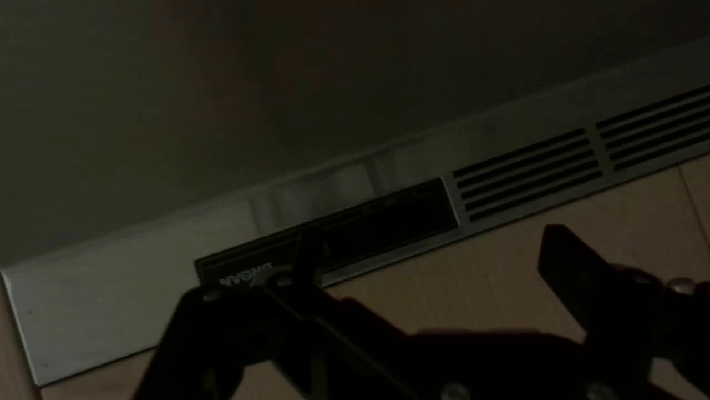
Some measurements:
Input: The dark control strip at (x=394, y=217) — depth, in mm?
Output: 227
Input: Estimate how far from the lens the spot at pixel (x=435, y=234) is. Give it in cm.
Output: 22.7
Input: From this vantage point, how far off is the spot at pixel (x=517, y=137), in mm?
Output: 232
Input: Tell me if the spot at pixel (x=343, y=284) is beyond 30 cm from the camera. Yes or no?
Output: No
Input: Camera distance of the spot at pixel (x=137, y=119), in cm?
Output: 16.1
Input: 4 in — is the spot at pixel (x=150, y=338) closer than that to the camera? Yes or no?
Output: No
